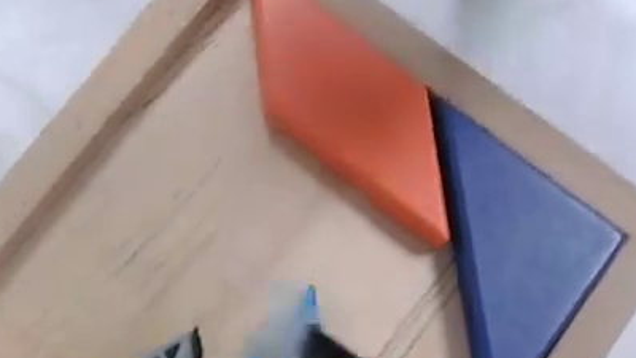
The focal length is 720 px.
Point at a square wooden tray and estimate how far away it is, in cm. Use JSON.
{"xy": [53, 158], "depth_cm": 15.9}
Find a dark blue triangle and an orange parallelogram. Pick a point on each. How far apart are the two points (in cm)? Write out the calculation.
Dark blue triangle: at (522, 245), depth ~ 15.0 cm
Orange parallelogram: at (347, 102), depth ~ 15.6 cm
Gap in the image plane ~ 4.7 cm
Depth gap = 15.6 - 15.0 = 0.6 cm
Total distance = sqrt(gap in the image plane**2 + depth gap**2) = sqrt(4.7**2 + 0.6**2) = 4.7 cm
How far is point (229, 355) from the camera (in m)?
0.153
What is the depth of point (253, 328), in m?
0.154
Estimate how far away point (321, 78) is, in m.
0.157
